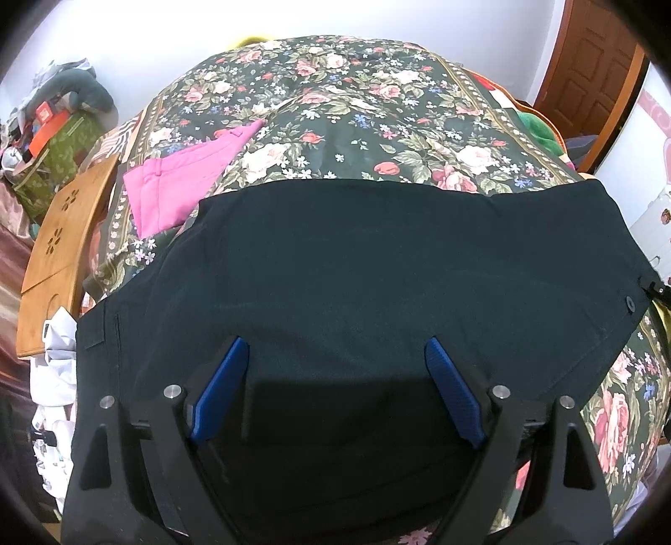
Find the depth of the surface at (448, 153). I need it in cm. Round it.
About 28 cm
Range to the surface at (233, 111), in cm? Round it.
About 42 cm
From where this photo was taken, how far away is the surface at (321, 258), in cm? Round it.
About 16 cm
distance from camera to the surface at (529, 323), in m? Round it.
About 0.13 m
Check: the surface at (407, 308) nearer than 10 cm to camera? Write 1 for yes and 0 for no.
0
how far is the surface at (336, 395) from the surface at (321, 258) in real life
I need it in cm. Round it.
About 8 cm
